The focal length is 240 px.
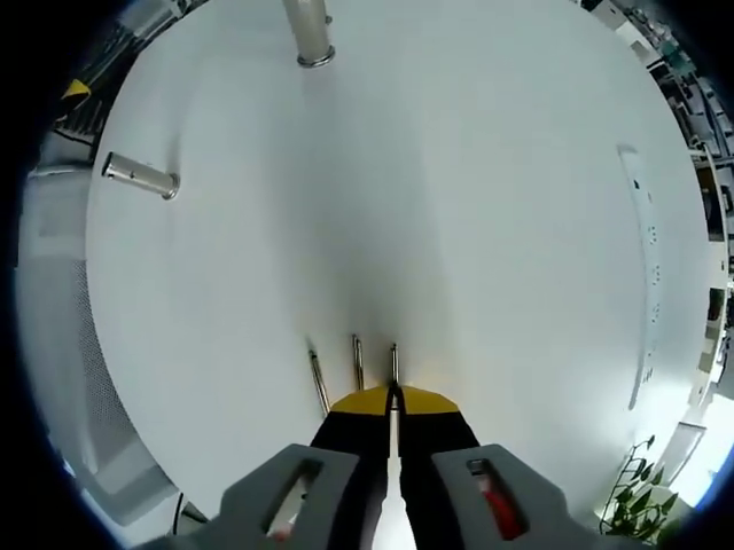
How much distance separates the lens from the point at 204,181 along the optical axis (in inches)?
4.27

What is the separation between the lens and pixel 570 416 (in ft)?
0.426

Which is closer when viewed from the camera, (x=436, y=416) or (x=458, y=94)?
(x=436, y=416)

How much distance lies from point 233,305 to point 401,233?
9.8 centimetres

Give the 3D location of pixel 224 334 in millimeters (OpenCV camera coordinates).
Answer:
(-90, 30, 115)

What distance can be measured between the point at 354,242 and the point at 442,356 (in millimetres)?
73

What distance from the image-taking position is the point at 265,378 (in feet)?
0.387

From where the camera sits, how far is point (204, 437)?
0.393 ft

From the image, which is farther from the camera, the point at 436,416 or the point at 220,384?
the point at 220,384

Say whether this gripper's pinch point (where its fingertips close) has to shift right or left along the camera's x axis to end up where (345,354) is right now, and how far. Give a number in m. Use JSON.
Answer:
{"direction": "left", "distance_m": 0.023}

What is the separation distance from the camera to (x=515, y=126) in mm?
113

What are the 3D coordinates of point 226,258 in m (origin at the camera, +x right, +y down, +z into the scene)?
(-0.085, -0.012, 0.113)

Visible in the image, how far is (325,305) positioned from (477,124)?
133mm

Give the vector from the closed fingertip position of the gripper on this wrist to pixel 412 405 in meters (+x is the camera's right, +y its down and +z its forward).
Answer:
(0.008, -0.011, -0.036)

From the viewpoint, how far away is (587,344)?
12.6 centimetres

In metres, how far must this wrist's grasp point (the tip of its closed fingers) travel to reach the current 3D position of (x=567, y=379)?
0.129

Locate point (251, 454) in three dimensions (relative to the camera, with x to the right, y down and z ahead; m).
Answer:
(-0.093, 0.124, 0.122)

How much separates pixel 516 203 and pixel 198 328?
0.200m

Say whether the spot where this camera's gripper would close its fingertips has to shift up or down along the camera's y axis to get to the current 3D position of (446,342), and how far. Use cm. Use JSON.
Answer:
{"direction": "up", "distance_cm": 3.0}

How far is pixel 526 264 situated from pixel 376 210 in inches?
3.44

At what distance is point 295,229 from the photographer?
113 mm

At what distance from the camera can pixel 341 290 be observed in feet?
0.382

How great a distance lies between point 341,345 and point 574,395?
7.02 inches

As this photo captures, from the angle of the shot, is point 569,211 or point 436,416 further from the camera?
point 569,211

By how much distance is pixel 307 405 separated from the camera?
4.72 inches
